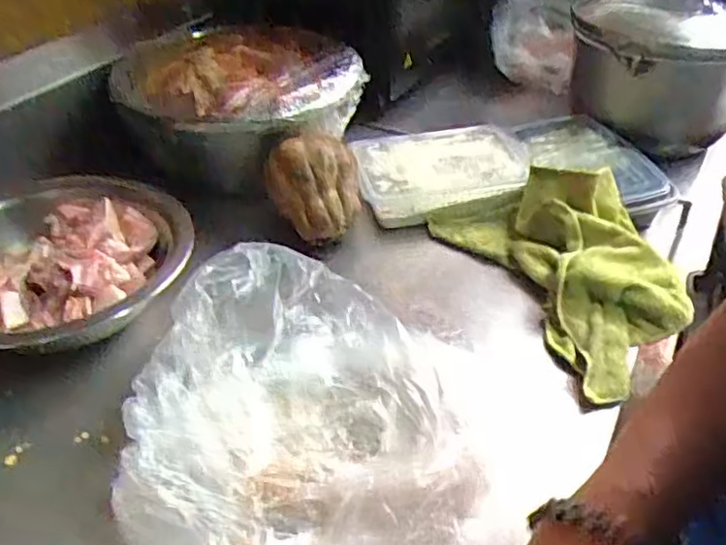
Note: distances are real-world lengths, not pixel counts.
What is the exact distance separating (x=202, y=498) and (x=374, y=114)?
24.53 inches

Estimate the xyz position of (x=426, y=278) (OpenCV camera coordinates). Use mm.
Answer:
(65, 6, 658)

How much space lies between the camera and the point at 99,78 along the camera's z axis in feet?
2.13

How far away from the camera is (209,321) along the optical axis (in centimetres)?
52.8

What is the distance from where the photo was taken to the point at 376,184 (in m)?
0.70

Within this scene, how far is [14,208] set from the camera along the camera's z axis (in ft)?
2.04

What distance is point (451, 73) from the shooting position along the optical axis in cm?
96.9

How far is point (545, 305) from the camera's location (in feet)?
2.00

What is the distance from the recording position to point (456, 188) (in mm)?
702

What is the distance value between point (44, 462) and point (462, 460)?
12.97 inches

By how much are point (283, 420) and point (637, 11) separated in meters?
0.69

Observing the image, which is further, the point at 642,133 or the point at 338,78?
the point at 642,133

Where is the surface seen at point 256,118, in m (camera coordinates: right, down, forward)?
(-0.109, -0.157, 0.663)

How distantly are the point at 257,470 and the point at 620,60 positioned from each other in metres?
0.62

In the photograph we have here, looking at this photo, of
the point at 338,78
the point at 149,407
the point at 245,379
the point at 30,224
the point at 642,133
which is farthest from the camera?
the point at 642,133

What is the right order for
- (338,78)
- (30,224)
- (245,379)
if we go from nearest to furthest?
(245,379) < (30,224) < (338,78)

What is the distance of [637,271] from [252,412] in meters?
0.38

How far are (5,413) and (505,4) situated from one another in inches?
34.47

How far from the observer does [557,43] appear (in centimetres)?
95.1

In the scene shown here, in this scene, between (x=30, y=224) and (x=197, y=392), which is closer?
(x=197, y=392)

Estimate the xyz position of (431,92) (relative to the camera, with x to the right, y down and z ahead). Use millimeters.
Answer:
(101, -264, 951)

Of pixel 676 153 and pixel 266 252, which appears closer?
pixel 266 252

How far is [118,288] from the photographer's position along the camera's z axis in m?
0.57
